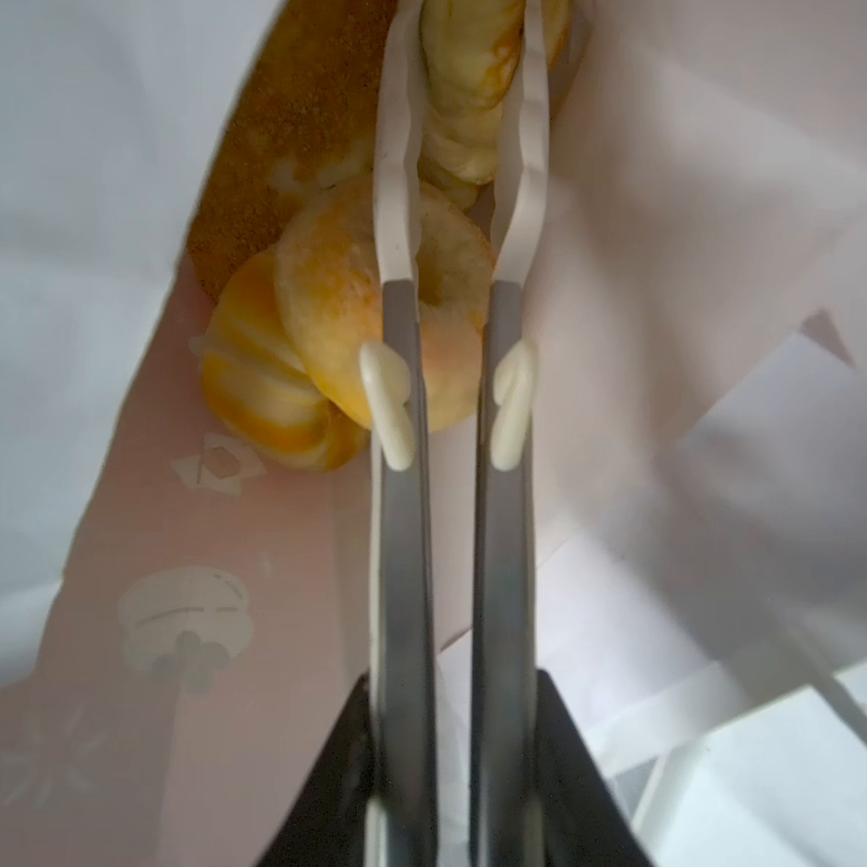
### If a cursor that belongs on the fluted bun @ column 250, row 383 sat on the pale twisted roll @ column 464, row 113 instead, which way would it be off, left or right?
right

### Making a collage where they overlap and the real depth order is kept, which of the fluted bun @ column 250, row 383 or the pale twisted roll @ column 464, row 113 goes behind?
the fluted bun

### Does a band rising from the image's bottom edge touch the pale twisted roll @ column 464, row 113 before it touches the fluted bun @ column 250, row 383?
no

### In the camera's view, shifting the gripper which way, left or right, would widen the sideways gap to the fluted bun @ column 250, row 383?
right

### Moving your eyes downward from the top of the picture, which do you hit first: the pale twisted roll @ column 464, row 113 or the fluted bun @ column 250, row 383?
the pale twisted roll

### Using a camera frame where z increases straight out from the lens, is the z value of the fluted bun @ column 250, row 383 smaller than that of the pale twisted roll @ column 464, row 113?
no

